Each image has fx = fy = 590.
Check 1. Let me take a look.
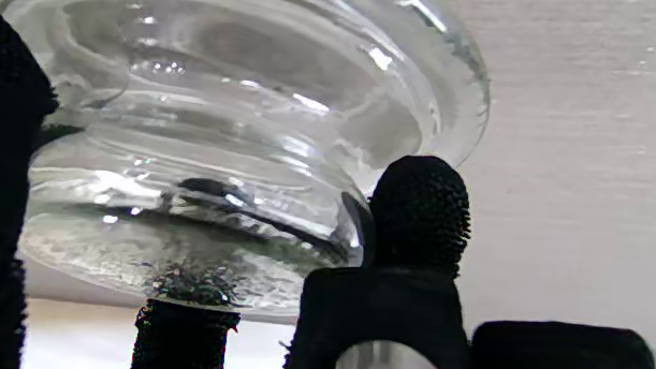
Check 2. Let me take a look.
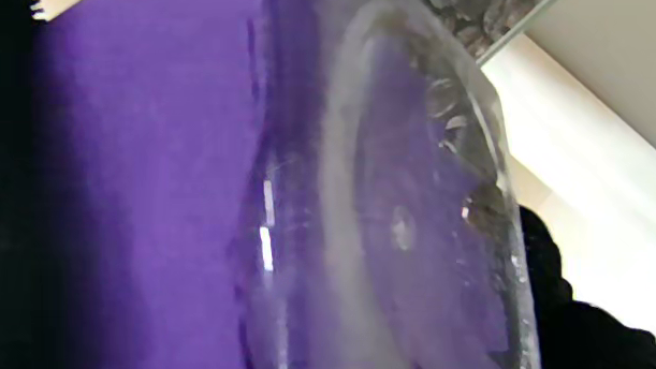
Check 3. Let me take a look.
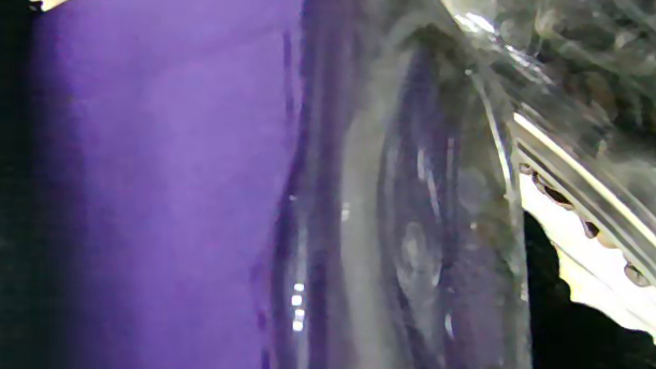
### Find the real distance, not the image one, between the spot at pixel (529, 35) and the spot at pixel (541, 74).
0.7 centimetres

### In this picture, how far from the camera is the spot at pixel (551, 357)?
10.8 centimetres

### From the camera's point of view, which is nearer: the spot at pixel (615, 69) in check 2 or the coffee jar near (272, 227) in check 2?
The coffee jar near (272, 227) in check 2

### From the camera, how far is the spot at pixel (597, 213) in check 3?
10.7 centimetres

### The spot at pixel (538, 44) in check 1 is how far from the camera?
13.0 centimetres

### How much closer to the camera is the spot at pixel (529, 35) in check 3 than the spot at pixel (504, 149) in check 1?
6.9 centimetres

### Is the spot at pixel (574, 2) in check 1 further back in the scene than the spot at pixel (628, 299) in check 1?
No

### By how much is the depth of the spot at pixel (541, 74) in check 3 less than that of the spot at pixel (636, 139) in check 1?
5.9 centimetres

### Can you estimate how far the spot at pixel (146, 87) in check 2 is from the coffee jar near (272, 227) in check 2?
2.1 centimetres

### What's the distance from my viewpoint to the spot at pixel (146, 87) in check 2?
5.9 centimetres

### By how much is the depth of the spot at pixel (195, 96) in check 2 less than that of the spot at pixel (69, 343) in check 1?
34.1 centimetres

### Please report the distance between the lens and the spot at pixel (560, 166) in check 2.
42.1 centimetres

